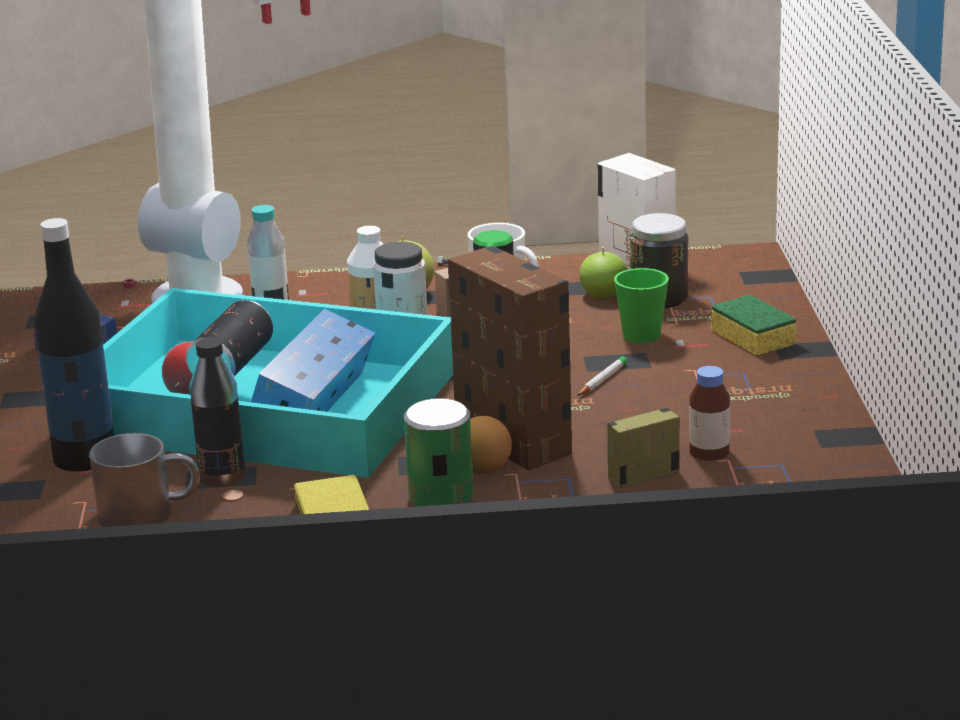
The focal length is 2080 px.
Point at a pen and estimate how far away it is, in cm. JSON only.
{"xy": [603, 375], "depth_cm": 263.4}
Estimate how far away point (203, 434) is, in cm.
239.7
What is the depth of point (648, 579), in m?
2.00
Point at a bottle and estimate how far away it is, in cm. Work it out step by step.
Pixel: (267, 256)
Opposite edges: (262, 205), (270, 298)
Size in pixels = √((270 - 262)² + (298 - 205)²) = 93 px
True size ≈ 13.0 cm
Depth = focal length · true size / size in pixels = 2080 · 13.0 / 93 = 290.8 cm
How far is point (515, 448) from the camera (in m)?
2.44
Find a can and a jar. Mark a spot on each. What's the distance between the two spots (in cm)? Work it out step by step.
Can: at (237, 335), depth ≈ 255.0 cm
Jar: at (400, 278), depth ≈ 270.3 cm
Gap in the image plane ≈ 20.8 cm
Depth gap = 270.3 - 255.0 = 15.3 cm
Distance = √(gap in the image plane² + depth gap²) = √(20.8² + 15.3²) = 25.8 cm
